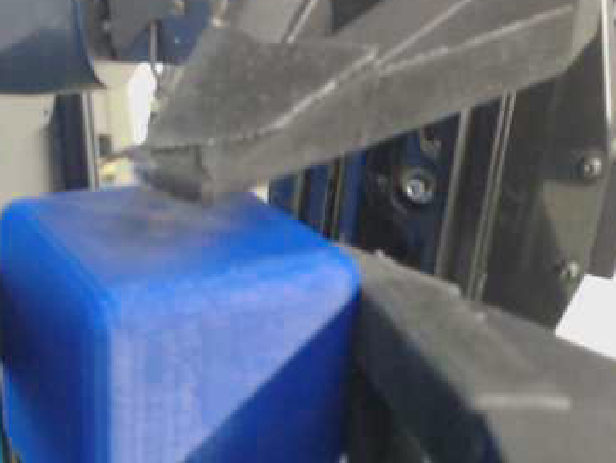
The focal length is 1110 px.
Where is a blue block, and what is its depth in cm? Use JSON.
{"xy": [171, 371], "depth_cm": 12.5}
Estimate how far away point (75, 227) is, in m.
0.139
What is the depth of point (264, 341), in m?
0.128
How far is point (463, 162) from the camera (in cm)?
21.3
